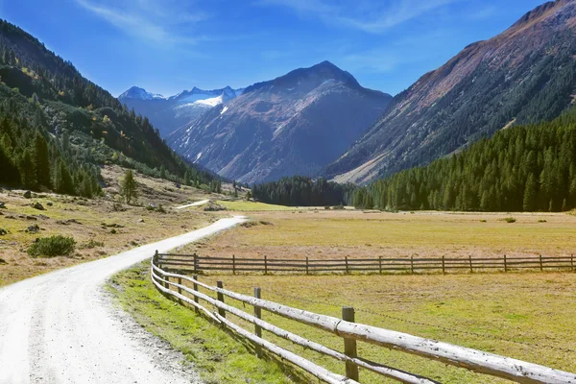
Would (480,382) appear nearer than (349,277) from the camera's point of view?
Yes

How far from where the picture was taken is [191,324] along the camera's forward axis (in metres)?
14.6

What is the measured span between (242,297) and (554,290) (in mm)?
24499

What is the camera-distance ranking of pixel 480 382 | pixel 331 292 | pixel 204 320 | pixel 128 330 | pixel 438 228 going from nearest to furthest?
1. pixel 480 382
2. pixel 128 330
3. pixel 204 320
4. pixel 331 292
5. pixel 438 228

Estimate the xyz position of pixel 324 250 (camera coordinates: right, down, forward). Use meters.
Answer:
(4.70, 7.58, 49.94)

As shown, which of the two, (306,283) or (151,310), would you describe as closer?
(151,310)

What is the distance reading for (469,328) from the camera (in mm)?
16922

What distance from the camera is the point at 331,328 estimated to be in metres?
7.81

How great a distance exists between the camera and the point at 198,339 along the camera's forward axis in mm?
12727

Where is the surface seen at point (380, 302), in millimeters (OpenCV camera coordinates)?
(5500, 6582, 22719)

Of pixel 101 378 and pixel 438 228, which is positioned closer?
pixel 101 378

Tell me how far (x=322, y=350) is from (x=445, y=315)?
13.7 m

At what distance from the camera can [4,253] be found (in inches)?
1283

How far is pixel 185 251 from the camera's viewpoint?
4412cm

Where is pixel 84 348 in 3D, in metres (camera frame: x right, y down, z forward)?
(-5.89, 4.53, 11.05)

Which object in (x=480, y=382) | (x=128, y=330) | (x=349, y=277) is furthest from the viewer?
(x=349, y=277)

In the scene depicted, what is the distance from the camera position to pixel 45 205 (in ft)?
235

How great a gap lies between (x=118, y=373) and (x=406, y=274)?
1165 inches

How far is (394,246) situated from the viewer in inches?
2067

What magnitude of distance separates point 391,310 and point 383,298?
361 centimetres

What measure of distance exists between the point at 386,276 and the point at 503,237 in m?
36.7

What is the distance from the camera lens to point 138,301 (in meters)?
19.0

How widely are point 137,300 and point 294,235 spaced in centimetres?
4924
